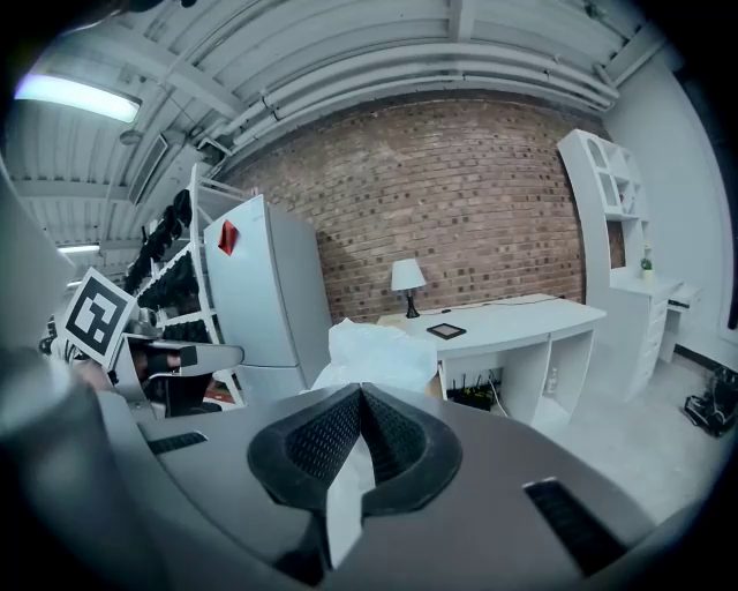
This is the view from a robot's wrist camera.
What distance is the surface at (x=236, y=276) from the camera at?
Estimated at 77.0 centimetres.

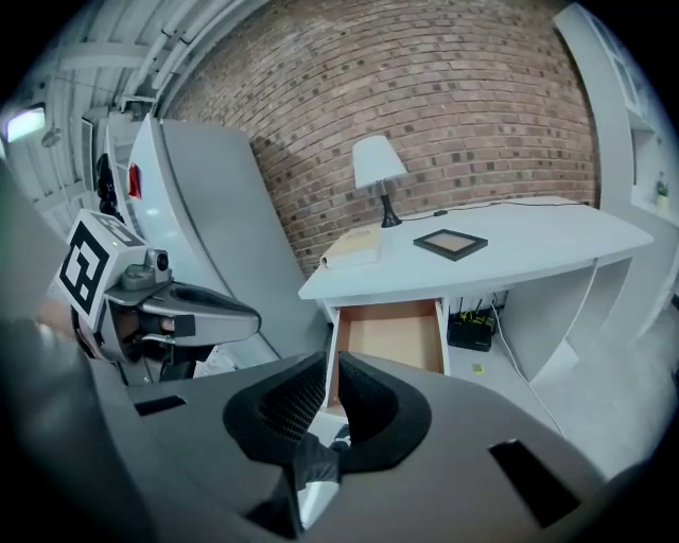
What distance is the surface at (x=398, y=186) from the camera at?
Estimated at 69.3 centimetres.

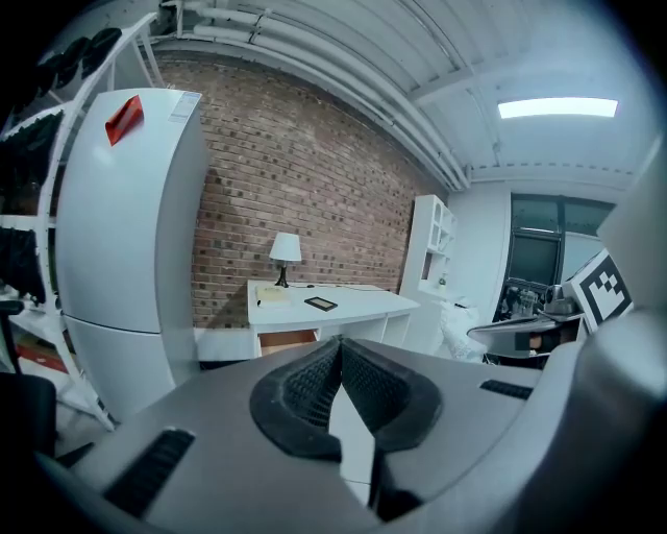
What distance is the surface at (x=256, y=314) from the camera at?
Estimated at 59.2 centimetres.

